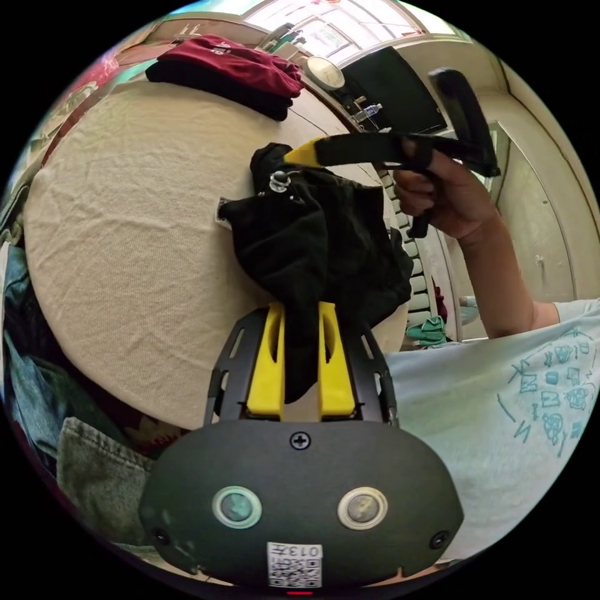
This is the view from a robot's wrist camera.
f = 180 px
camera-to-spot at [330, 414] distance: 6.1cm
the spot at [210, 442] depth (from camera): 4.2cm
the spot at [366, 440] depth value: 4.4cm
